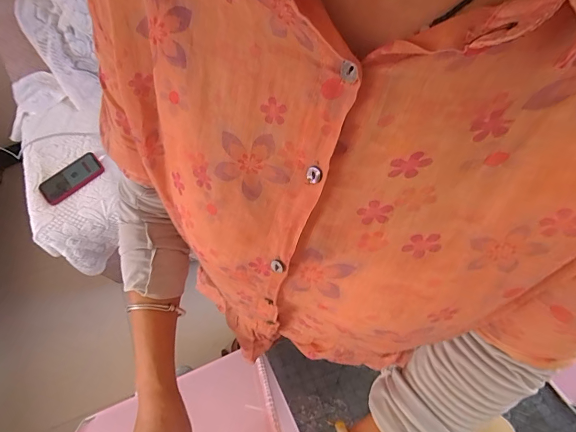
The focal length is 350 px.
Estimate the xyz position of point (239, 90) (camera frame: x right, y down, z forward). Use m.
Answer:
(-0.028, -0.069, 0.191)

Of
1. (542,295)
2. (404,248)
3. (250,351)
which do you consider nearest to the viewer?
(404,248)

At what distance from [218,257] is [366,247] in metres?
0.10

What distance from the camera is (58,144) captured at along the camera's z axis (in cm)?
95.5

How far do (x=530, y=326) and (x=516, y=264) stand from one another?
82 millimetres

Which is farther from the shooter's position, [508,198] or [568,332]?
[568,332]

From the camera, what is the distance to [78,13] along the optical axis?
3.206ft

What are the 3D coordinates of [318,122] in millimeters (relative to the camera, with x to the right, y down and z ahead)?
(15, -48, 181)

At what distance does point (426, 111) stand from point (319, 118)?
0.164 ft

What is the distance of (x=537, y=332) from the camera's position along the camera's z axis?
0.800 feet

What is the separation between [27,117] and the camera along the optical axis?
3.317ft

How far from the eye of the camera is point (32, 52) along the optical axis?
103.6 cm

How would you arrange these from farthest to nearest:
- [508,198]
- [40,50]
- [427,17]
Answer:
[40,50] > [508,198] > [427,17]

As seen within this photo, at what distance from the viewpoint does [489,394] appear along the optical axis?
280mm

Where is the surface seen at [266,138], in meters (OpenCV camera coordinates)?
(-0.013, -0.045, 0.200)

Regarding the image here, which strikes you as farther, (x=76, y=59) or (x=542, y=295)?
(x=76, y=59)

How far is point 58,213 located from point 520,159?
100.1 cm

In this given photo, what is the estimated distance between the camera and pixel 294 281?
0.793ft

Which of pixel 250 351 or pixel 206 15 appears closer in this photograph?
pixel 206 15

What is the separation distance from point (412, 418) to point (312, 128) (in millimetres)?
260

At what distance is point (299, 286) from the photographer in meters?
0.24

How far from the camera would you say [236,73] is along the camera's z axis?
18.7cm

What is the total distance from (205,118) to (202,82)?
20 mm
